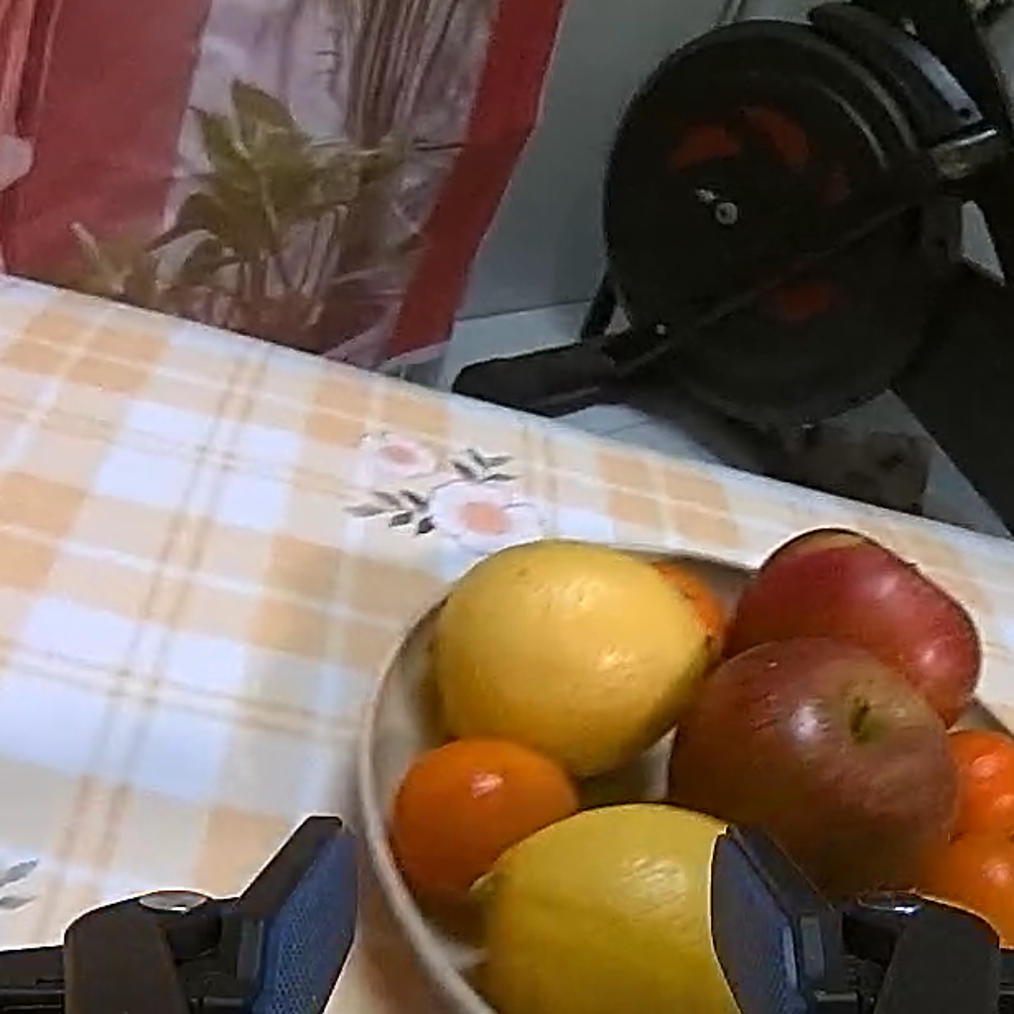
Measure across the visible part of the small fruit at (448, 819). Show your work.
Actual size ≈ 3.6 cm
Edge pixels: (396, 859), (538, 752)
Size in the image = √((538 − 396)² + (859 − 752)²) = 178 px
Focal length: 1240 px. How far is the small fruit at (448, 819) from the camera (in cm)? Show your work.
Depth = focal length × actual size ÷ size in the image = 1240 × 3.6 ÷ 178 = 25.1 cm
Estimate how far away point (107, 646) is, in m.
0.294
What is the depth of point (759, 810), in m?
0.251
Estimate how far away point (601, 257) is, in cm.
169.6
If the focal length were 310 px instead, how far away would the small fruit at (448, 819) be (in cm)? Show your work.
Depth = focal length × actual size ÷ size in the image = 310 × 3.6 ÷ 178 = 6.3 cm
